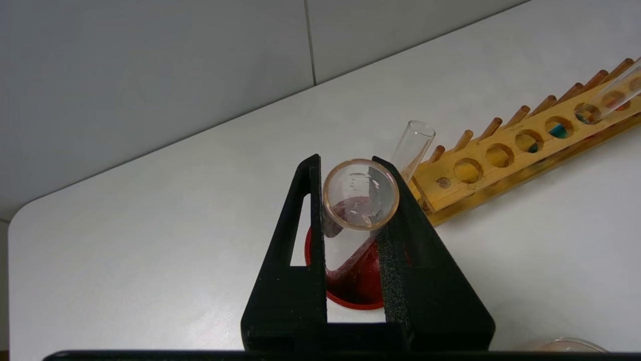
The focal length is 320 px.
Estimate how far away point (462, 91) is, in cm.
38.2
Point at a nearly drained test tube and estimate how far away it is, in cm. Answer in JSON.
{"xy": [615, 94], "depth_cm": 26.6}
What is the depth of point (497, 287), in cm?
29.2
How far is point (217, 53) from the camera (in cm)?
30.5
